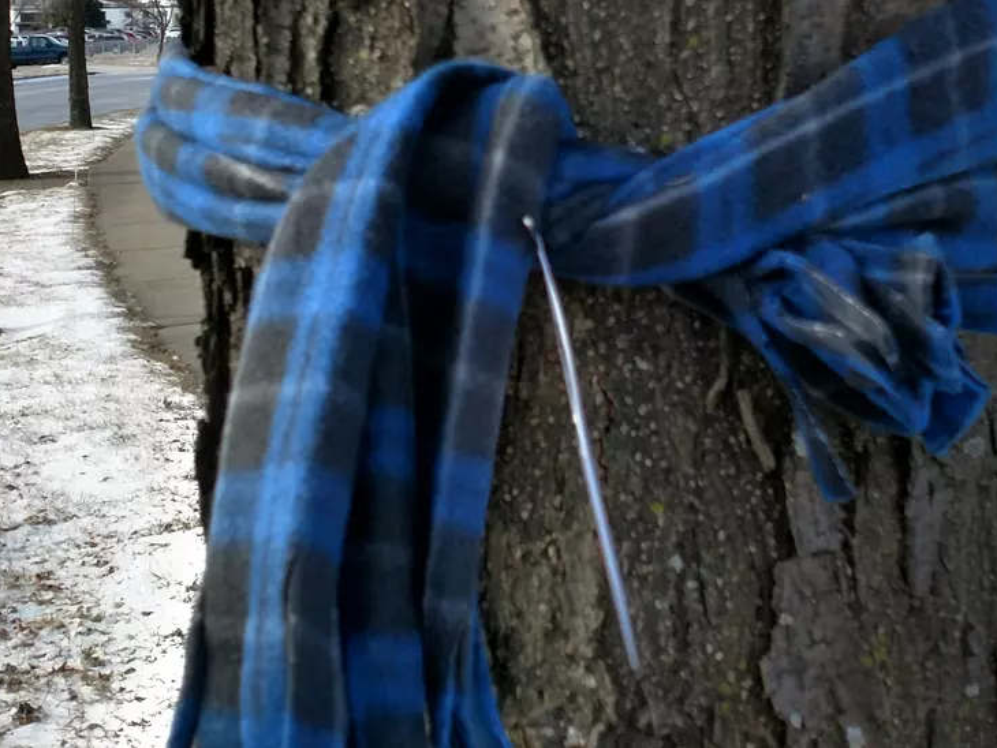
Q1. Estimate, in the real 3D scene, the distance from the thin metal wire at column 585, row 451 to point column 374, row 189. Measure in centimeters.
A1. Somewhere around 13.8 centimeters.

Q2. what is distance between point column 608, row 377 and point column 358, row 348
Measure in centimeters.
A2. Around 10.4 centimeters, point to point.

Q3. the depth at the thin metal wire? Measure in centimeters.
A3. Close to 80.2 centimeters.

